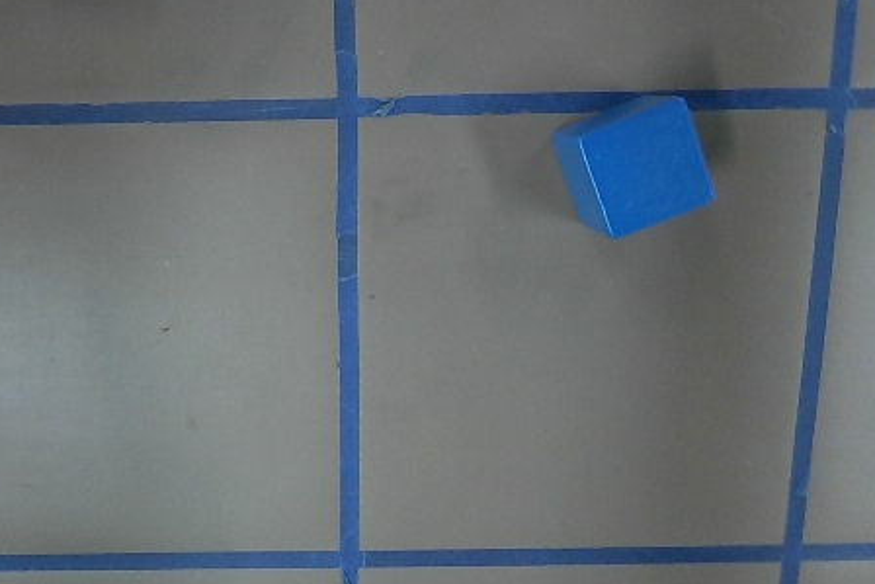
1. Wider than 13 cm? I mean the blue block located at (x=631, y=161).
no
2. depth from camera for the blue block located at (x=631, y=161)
I'd say 39.0 cm.
